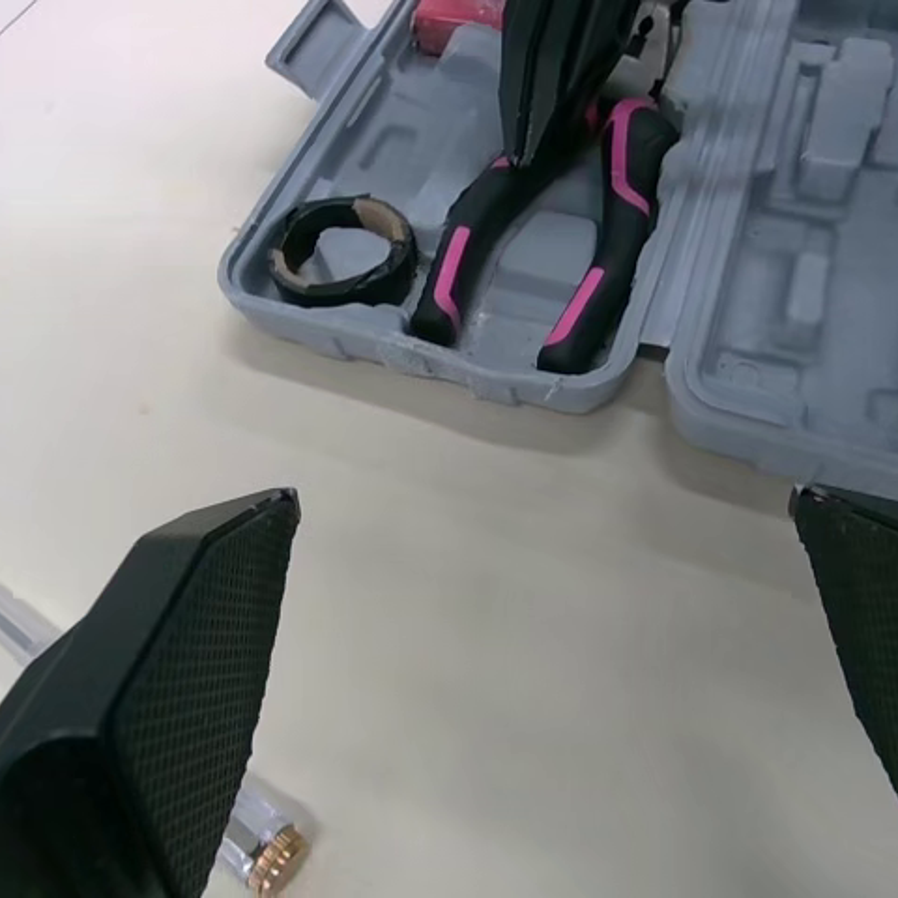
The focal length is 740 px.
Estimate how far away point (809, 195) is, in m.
0.221
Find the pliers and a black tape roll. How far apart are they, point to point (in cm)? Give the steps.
Pliers: at (549, 135), depth ≈ 22.3 cm
Black tape roll: at (386, 285), depth ≈ 21.8 cm
Offset across the image ≈ 6.8 cm
Depth offset = 22.3 - 21.8 = 0.5 cm
Total distance = √(offset across the image² + depth offset²) = √(6.8² + 0.5²) = 6.8 cm
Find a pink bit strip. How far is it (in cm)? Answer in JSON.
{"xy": [593, 275], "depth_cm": 20.4}
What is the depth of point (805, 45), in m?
0.251
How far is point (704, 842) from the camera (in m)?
0.150
